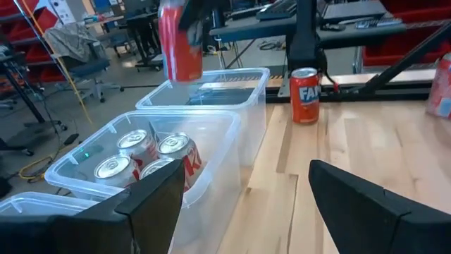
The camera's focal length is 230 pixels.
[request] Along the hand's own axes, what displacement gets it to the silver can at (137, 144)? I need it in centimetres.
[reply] Left: 16.5 cm; down: 10.1 cm; forward: 26.0 cm
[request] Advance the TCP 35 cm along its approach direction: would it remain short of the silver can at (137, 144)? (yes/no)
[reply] No
